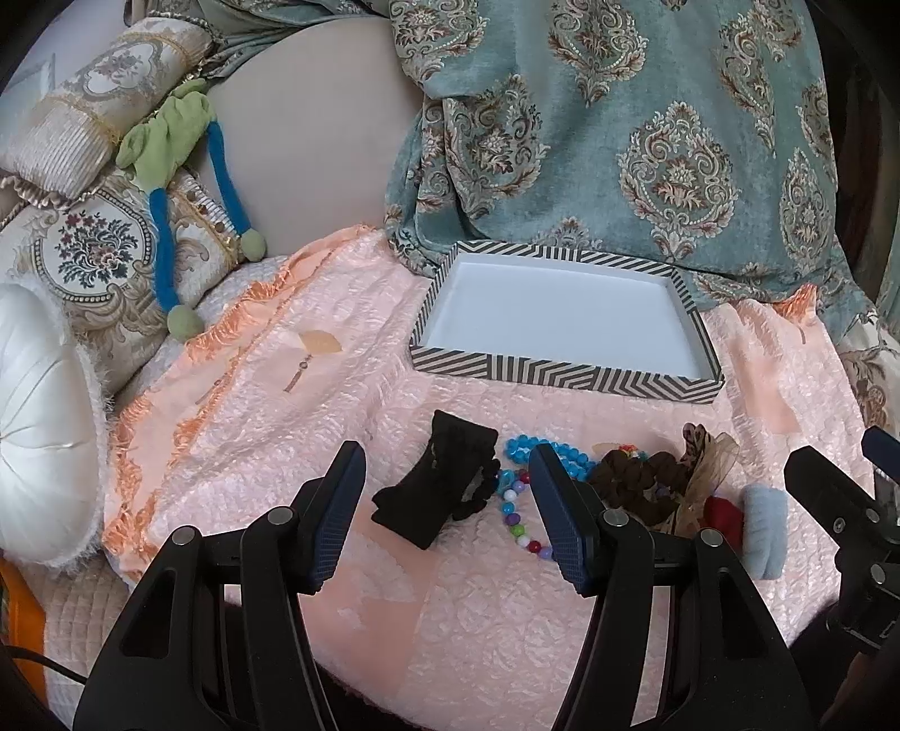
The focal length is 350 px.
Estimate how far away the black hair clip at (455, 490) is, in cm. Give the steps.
Actual size ≈ 5.8 cm
Edge pixels: (416, 462), (481, 509)
Apparent size = √((481 - 416)² + (509 - 462)²) = 80 px
Depth = focal length · actual size / apparent size = 350 · 5.8 / 80 = 25.4 cm
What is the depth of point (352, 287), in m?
0.474
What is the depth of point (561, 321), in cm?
39.1
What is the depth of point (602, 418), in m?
0.296
